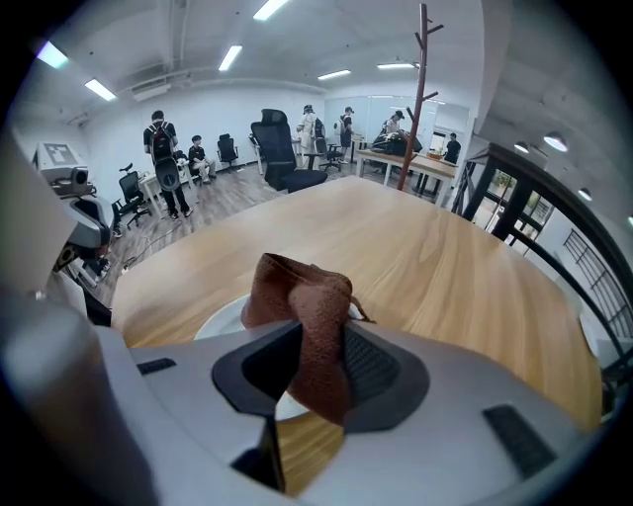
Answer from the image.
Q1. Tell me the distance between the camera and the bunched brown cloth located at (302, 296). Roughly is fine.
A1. 0.11 m

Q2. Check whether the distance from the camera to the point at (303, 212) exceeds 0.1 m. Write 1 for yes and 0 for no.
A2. 1

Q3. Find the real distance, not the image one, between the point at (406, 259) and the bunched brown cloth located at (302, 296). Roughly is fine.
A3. 0.19 m

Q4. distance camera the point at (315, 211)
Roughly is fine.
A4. 0.33 m

